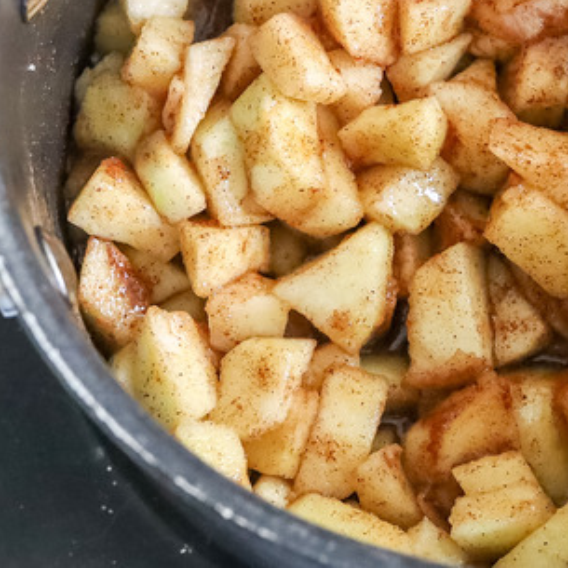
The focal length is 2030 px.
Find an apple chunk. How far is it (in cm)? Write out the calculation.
Pixel: (345, 287)
Endpoints: (313, 323), (392, 239)
Apparent size = √((392 - 313)² + (323 - 239)²) = 115 px
Physical size ≈ 1.7 cm
Depth = focal length × physical size / apparent size = 2030 × 1.7 / 115 = 30.0 cm
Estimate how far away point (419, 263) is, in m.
0.316
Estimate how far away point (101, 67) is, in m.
0.320
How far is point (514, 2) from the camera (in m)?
0.319
